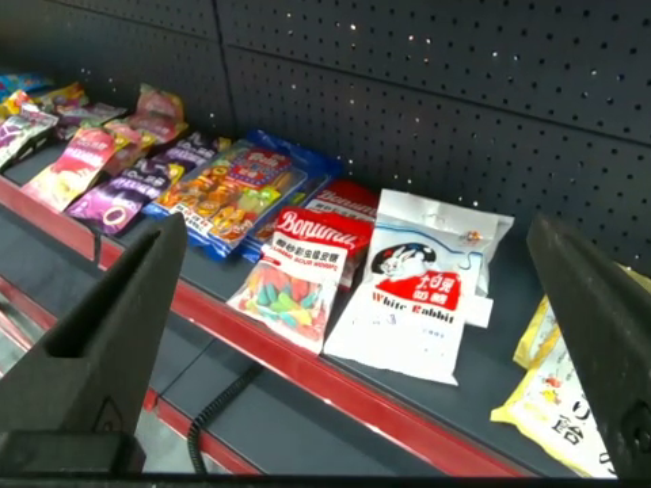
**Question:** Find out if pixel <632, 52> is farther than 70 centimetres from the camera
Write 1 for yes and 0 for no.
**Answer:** 0

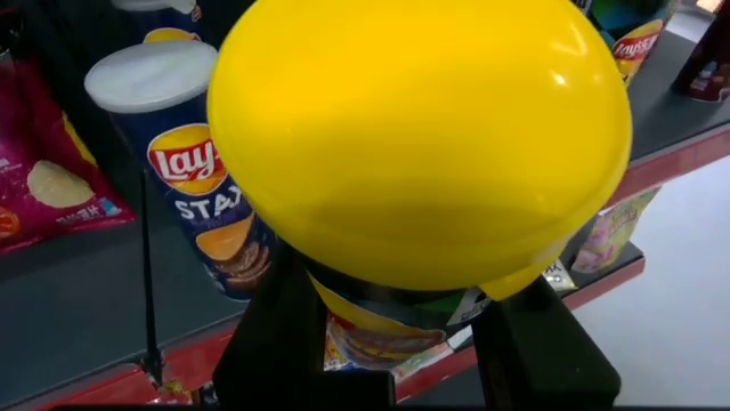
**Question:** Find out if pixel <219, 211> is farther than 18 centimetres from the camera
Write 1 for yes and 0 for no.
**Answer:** 1

